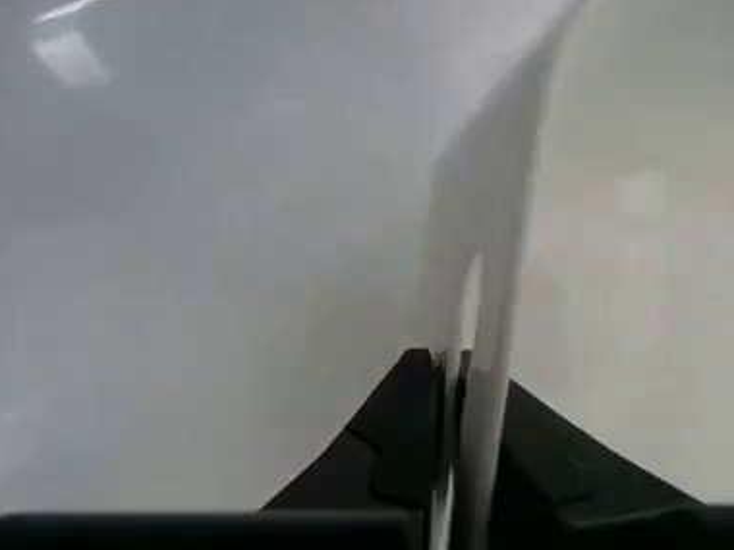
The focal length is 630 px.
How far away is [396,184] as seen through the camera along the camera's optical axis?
0.497 metres

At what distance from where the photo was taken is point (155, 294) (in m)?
0.405

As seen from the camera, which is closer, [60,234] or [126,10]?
[60,234]

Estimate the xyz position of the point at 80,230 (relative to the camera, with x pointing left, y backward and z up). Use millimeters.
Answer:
(178, -398, 28)

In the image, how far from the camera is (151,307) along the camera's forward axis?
1.320 feet

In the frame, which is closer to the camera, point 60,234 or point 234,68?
point 60,234

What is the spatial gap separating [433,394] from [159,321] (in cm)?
34.5

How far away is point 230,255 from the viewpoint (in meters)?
0.430

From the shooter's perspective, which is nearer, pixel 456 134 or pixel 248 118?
pixel 248 118

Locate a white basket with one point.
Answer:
(707,224)

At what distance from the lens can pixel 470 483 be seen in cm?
8.8

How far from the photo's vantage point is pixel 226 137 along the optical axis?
45.5 centimetres

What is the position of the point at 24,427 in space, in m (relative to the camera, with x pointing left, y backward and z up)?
(0.193, -0.359, -0.086)

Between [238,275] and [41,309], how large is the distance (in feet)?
0.391

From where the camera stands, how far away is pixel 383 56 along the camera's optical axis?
52.7 cm

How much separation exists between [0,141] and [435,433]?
0.405 meters

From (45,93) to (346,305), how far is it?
24.1cm

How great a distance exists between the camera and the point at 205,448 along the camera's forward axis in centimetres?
39.1
